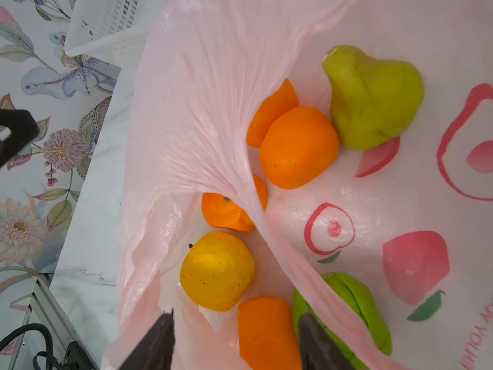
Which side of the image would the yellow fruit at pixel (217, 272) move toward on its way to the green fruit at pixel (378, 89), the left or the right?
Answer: right
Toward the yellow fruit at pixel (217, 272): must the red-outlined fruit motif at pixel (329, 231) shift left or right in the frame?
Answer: left
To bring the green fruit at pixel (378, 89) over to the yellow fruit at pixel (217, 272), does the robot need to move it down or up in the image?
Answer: down
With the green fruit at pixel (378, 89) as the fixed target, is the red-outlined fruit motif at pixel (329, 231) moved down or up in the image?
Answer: up
